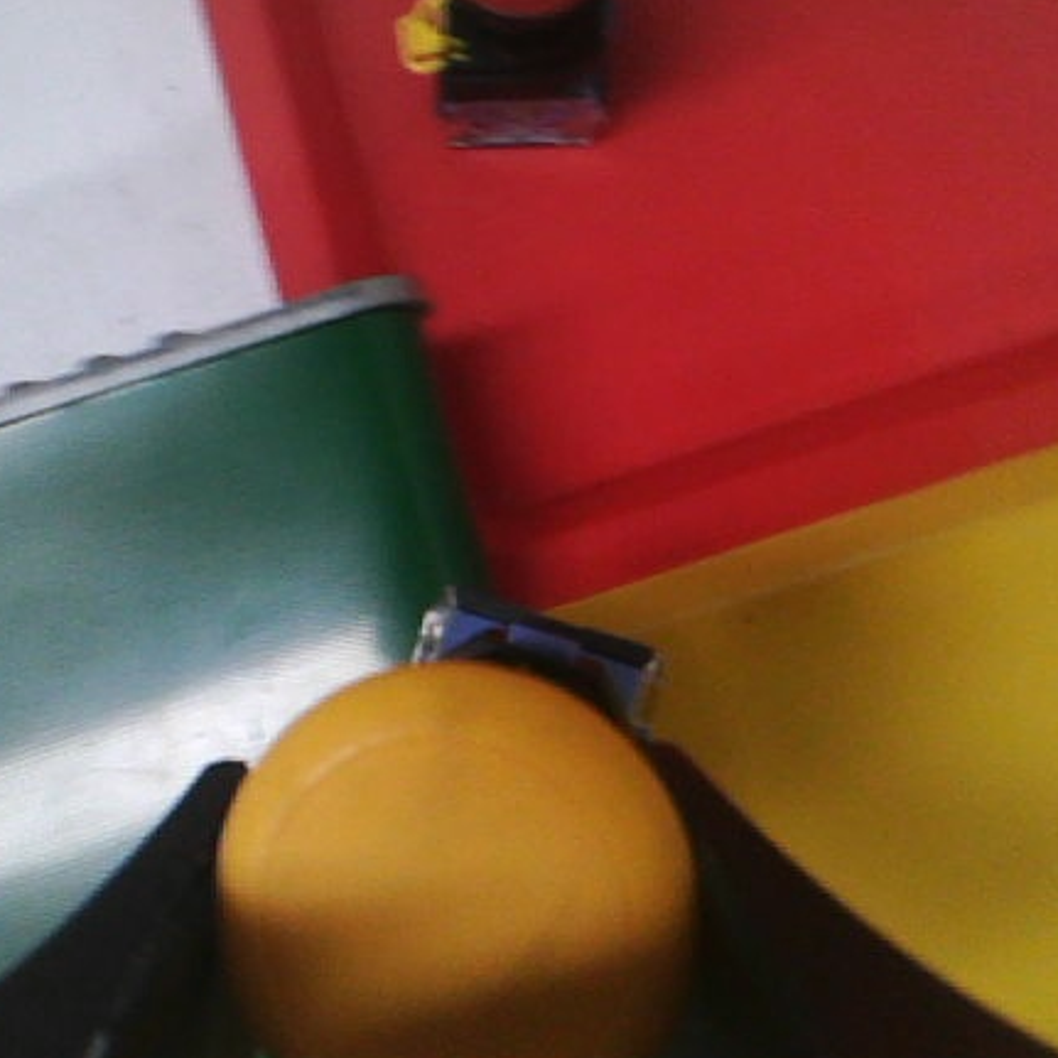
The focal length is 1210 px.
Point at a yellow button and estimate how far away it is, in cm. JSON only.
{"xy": [455, 865], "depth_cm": 8.7}
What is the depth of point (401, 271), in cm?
28.0
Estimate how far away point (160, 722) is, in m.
0.202
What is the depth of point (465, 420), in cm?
27.4
